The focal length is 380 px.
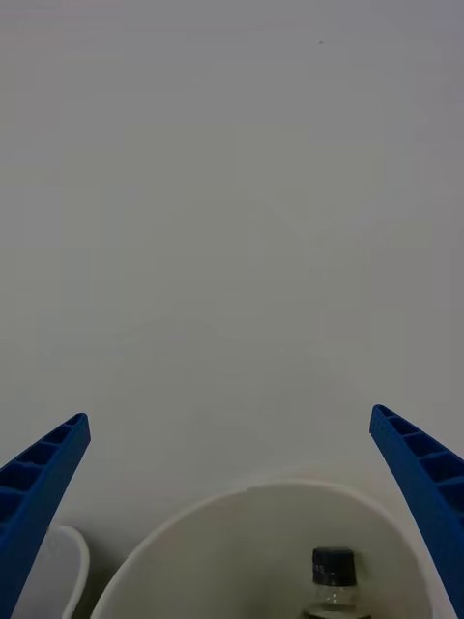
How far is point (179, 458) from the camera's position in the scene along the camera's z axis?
308mm

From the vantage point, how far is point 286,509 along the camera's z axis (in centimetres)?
30.4

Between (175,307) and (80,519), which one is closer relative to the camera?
(175,307)

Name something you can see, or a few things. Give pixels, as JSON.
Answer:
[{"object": "black cap", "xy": [333, 568]}]

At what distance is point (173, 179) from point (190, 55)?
8.5 centimetres

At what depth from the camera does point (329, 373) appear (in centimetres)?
28.4

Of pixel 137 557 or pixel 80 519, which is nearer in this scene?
pixel 137 557

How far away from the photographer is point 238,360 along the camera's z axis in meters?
0.287

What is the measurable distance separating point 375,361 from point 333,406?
4.7cm

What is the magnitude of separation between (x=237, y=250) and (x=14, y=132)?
19.0cm

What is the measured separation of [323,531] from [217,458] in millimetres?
98

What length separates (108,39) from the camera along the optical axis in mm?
266

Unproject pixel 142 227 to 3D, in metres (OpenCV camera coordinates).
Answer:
(-0.065, -0.061, 0.281)

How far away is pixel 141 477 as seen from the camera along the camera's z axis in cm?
31.3

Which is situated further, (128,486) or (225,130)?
(128,486)

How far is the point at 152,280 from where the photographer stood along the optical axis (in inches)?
11.18

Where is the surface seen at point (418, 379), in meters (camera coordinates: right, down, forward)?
(0.139, 0.051, 0.280)

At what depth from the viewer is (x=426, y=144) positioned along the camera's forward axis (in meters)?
0.251
